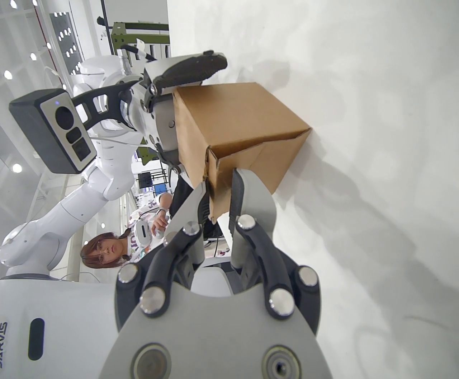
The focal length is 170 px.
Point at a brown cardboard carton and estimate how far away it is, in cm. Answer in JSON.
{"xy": [228, 126], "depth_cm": 11.5}
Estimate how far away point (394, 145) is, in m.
0.079
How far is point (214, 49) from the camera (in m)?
0.233
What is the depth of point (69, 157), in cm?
13.7
